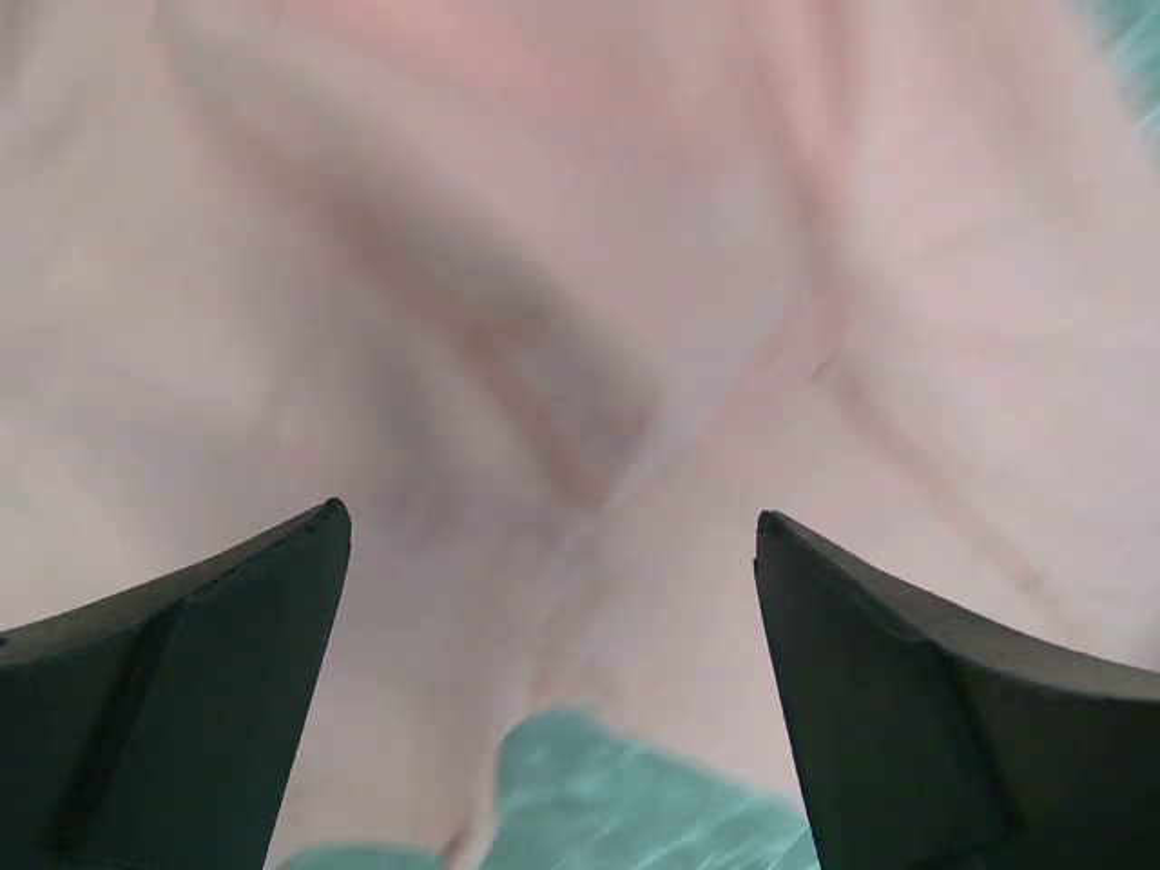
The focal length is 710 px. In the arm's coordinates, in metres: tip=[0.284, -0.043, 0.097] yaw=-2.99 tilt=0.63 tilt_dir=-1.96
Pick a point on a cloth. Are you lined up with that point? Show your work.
Cloth: pixel (566, 285)
Going straight down, the gripper lands at: (463, 404)
Offset right in the picture ≈ 0.034 m
Offset up in the picture ≈ 0.036 m
Picture right, in the arm's axes = (cos(yaw), sin(yaw)) = (cos(-2.99), sin(-2.99)) = (-0.989, -0.151)
Picture up, in the arm's axes = (-sin(yaw), cos(yaw)) = (0.151, -0.989)
Move = offset right × picture right + offset up × picture up = 0.034 × (-0.989, -0.151) + 0.036 × (0.151, -0.989) = (-0.028, -0.041) m
Goal = tip + move = (0.284, -0.043) + (-0.028, -0.041) = (0.256, -0.084) m
Length of the move = √((-0.028)² + (-0.041)²) = 0.050 m
Lined up (within 0.02 m)? 0.050 ≥ 0.02, so no
